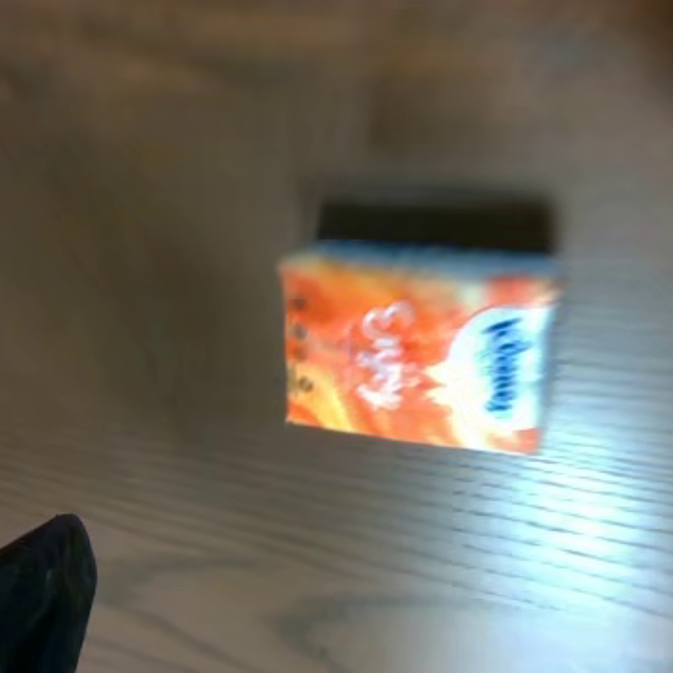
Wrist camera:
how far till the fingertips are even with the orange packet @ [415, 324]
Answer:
Approx. 7.7 centimetres.
